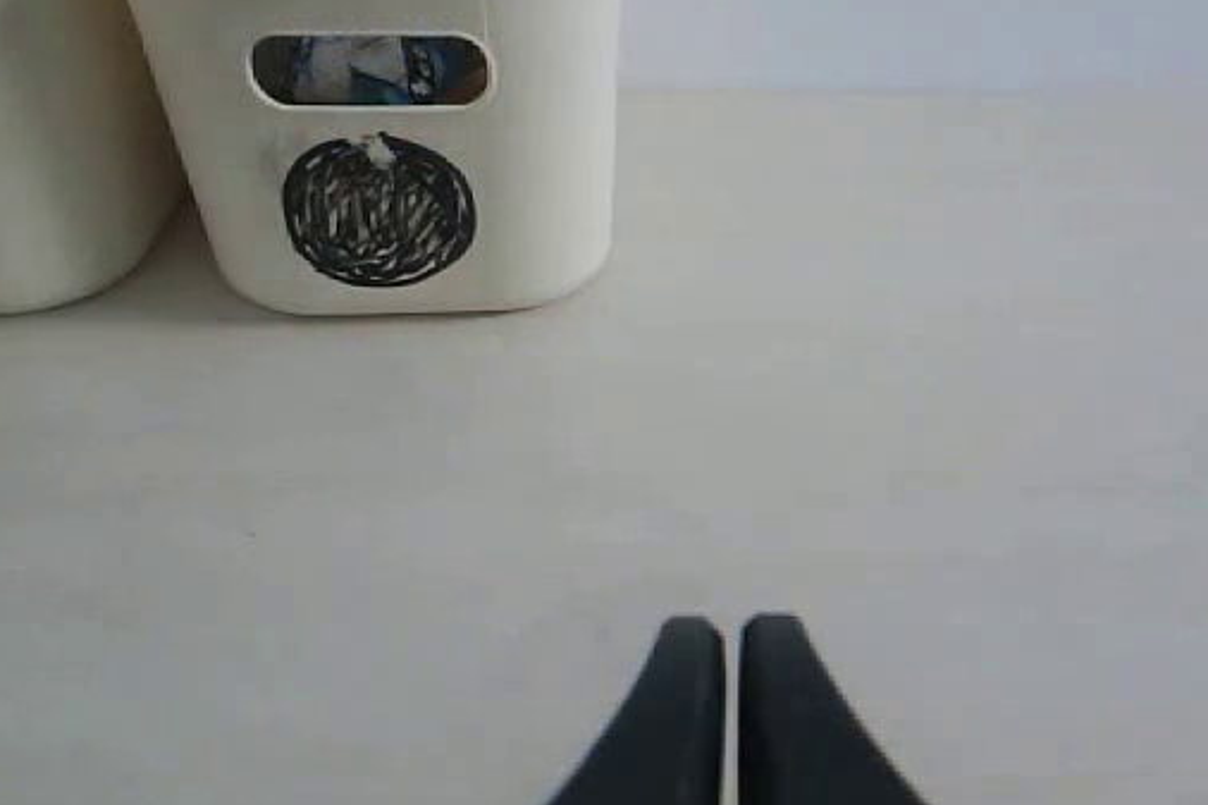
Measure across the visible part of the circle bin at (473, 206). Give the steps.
Actual span: about 15.5 cm
Edges: (161, 87), (614, 87)
Apparent span = 614 - 161 = 453 px
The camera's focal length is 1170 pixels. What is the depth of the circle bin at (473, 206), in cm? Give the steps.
Depth = focal length * actual span / apparent span = 1170 * 15.5 / 453 = 40.0 cm
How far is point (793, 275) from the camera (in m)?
0.504
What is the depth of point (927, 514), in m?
0.384
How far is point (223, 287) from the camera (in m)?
0.481
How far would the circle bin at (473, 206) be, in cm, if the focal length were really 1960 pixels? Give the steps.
Depth = focal length * actual span / apparent span = 1960 * 15.5 / 453 = 67.1 cm
